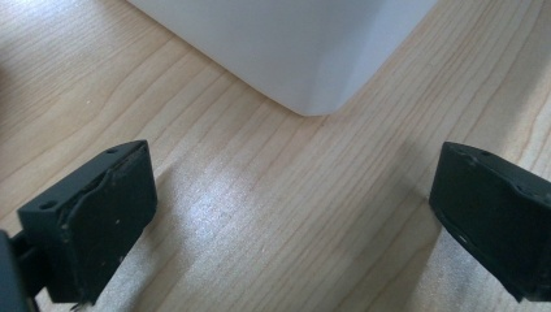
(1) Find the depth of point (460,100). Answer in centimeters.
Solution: Somewhere near 11.6 centimeters.
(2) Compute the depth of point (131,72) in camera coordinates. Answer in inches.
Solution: The depth is 4.7 inches.
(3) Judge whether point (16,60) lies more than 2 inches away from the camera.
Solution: yes
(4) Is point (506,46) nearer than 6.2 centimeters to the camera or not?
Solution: no
